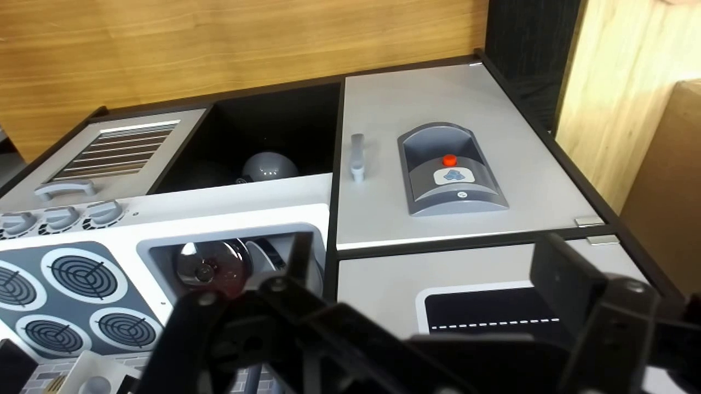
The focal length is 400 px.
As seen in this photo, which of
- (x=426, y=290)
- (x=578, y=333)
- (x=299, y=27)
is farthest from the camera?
(x=299, y=27)

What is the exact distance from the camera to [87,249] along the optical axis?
1.777ft

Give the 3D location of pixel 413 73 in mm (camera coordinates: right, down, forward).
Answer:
(129, -259, 823)

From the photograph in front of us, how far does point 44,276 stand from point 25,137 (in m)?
0.624

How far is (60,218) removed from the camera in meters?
0.566

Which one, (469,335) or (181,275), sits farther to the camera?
(181,275)

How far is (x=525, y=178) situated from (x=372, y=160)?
19.9 centimetres

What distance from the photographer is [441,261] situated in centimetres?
39.9

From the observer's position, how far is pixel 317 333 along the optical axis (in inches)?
3.52

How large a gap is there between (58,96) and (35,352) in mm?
580

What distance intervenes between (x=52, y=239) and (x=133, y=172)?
0.603 ft

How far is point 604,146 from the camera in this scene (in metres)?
0.618

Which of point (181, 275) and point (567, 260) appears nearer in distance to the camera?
point (567, 260)

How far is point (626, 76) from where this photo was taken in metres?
0.550

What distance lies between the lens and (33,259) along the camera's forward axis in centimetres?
55.0

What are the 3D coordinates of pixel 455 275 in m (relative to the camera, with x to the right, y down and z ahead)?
(0.100, 0.073, 0.383)

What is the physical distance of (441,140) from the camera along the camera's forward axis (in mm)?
569
